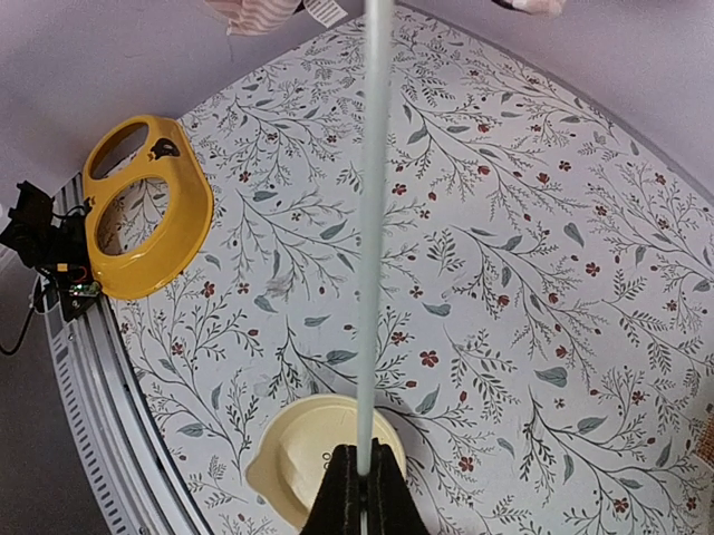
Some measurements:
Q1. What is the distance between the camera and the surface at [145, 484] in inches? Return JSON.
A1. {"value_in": 12.5}

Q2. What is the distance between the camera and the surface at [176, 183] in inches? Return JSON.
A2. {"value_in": 17.5}

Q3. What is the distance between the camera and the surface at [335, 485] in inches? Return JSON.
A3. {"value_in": 2.8}

